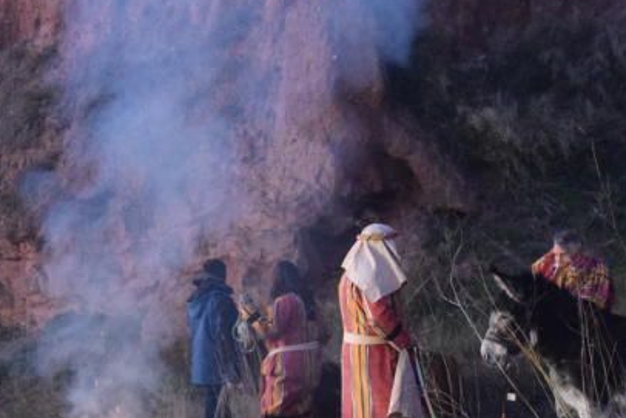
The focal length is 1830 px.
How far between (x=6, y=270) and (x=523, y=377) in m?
8.89

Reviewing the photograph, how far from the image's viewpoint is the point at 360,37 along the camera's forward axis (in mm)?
19254

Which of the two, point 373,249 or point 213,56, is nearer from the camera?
point 373,249

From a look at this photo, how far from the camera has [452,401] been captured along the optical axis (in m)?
12.8

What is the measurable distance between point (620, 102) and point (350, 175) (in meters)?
2.95

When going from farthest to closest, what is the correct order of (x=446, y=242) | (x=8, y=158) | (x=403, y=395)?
(x=8, y=158) > (x=446, y=242) > (x=403, y=395)

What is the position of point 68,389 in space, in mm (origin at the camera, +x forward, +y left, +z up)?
(18194, 2444, -1806)

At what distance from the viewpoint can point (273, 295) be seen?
566 inches

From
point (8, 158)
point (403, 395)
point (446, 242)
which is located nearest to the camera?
point (403, 395)

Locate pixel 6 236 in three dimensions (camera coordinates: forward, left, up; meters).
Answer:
(21.33, 3.59, -0.32)

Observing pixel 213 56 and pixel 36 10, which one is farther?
pixel 36 10

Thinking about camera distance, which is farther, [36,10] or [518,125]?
[36,10]

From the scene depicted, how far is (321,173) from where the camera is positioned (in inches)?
738

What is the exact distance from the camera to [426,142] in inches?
748

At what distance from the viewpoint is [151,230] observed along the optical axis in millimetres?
19727

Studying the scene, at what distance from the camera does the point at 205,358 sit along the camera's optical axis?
14740 millimetres

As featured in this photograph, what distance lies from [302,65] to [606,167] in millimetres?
3318

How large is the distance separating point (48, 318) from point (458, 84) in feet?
17.4

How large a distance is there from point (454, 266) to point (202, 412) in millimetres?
3342

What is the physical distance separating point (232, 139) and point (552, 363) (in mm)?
8307

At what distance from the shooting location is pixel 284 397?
13.4m

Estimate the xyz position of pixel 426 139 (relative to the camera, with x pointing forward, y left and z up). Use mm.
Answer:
(19030, -1161, 711)

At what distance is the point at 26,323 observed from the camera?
68.4ft
